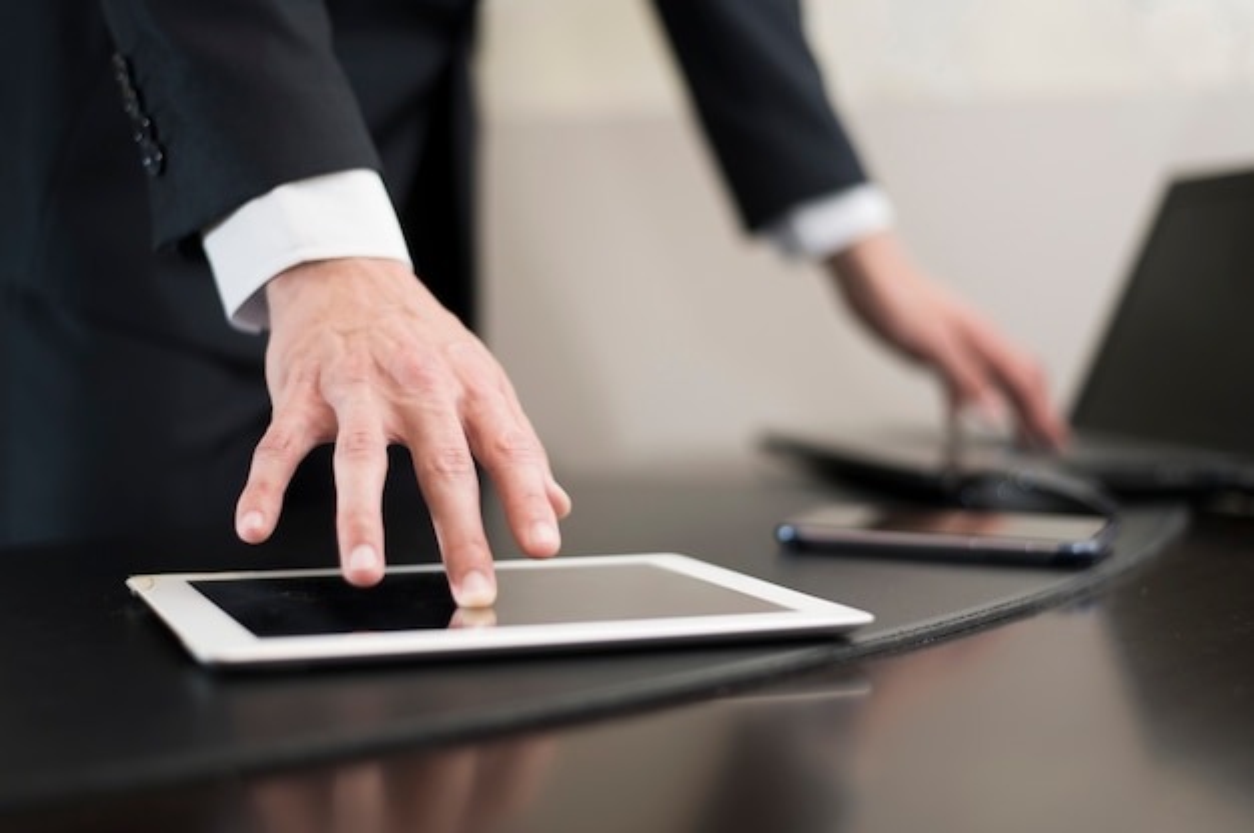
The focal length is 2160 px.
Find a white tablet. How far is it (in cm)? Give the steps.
Position in the image: (469, 631)
Edge pixels: (157, 613), (866, 613)
Apparent size = 866 - 157 = 709 px
Physical size ≈ 23.8 cm
Depth = focal length · physical size / apparent size = 2160 · 23.8 / 709 = 72.5 cm
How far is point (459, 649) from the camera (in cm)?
67.9
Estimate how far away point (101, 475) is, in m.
1.127
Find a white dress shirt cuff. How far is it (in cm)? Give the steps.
Position in the image: (299, 237)
Edge pixels: (215, 275), (387, 197)
Apparent size = √((387 - 215)² + (275 - 197)²) = 189 px
Physical size ≈ 7.7 cm
Depth = focal length · physical size / apparent size = 2160 · 7.7 / 189 = 88.0 cm
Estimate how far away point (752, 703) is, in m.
0.670
